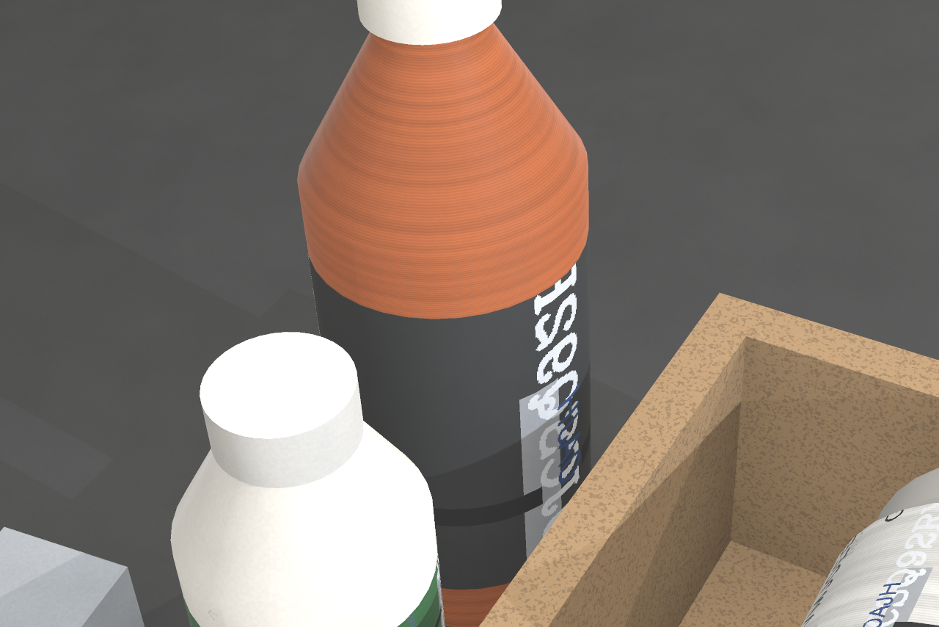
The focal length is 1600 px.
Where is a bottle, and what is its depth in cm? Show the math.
Location: (301, 501)
Edge pixels: (193, 479), (424, 479)
Apparent size = 424 - 193 = 231 px
Actual size ≈ 4.7 cm
Distance = focal length * actual size / apparent size = 1600 * 4.7 / 231 = 32.6 cm
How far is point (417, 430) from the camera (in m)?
0.37
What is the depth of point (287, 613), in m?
0.31
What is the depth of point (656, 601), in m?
0.38
